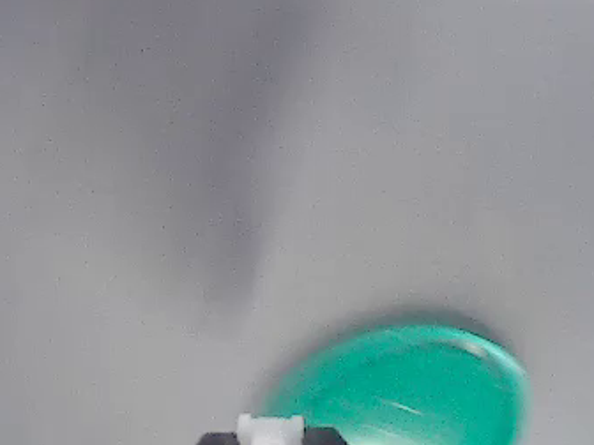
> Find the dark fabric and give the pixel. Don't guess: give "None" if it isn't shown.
None
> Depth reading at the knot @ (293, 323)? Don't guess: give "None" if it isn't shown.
None
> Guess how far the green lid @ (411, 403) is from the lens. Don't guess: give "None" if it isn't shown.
12.8 centimetres
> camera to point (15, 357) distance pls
11.9 centimetres
